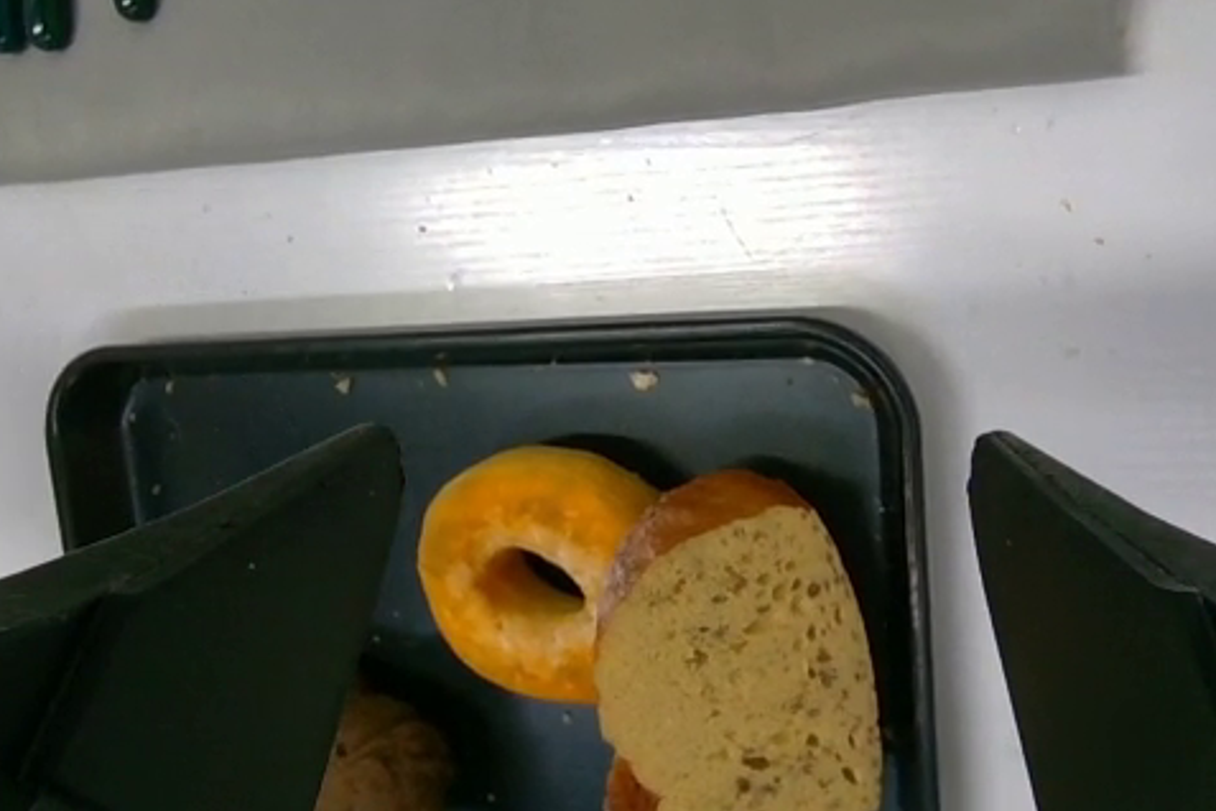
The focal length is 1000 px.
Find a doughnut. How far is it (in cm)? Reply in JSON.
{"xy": [513, 567], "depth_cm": 34.2}
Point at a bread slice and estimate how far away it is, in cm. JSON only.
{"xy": [735, 677], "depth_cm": 29.5}
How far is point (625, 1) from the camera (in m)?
0.314
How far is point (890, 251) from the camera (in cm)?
31.0
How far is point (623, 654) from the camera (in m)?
0.285
